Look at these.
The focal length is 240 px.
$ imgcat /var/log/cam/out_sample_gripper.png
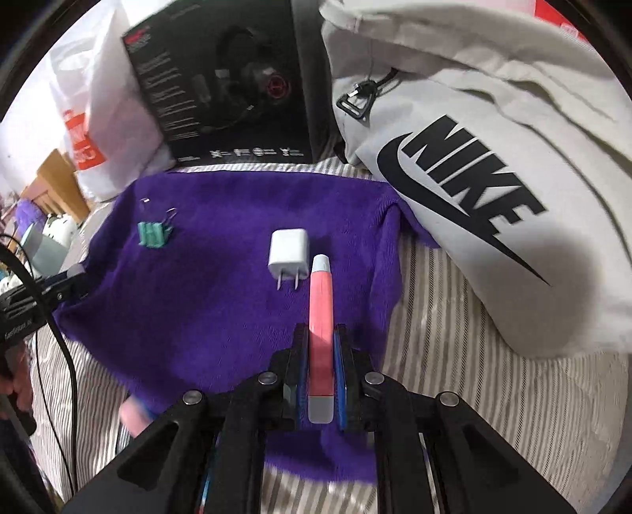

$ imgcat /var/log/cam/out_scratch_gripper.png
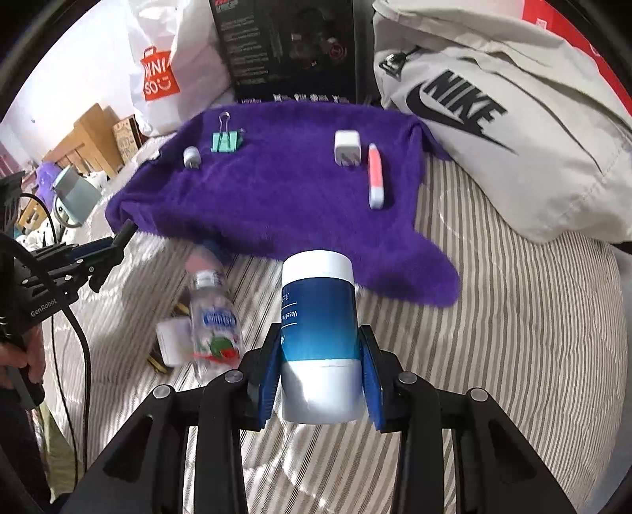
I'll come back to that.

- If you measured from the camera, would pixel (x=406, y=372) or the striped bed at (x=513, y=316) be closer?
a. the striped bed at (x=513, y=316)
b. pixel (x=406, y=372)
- b. pixel (x=406, y=372)
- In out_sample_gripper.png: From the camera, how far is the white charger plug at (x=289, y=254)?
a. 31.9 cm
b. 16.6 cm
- b. 16.6 cm
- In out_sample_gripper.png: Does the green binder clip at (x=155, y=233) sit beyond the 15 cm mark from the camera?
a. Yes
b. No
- a. Yes
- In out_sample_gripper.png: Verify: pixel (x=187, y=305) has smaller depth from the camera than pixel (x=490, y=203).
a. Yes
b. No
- b. No
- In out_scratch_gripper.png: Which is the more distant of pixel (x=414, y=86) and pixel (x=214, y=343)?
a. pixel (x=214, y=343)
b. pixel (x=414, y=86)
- b. pixel (x=414, y=86)
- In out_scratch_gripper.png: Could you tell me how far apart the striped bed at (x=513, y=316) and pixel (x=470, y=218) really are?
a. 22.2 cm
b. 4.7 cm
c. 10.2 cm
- c. 10.2 cm
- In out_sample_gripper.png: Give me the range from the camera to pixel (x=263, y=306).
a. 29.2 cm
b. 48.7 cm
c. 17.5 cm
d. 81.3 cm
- c. 17.5 cm
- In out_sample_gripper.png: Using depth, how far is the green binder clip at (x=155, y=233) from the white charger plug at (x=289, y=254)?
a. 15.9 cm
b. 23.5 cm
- a. 15.9 cm
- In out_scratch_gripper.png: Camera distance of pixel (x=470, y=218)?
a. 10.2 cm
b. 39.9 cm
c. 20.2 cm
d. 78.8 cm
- c. 20.2 cm
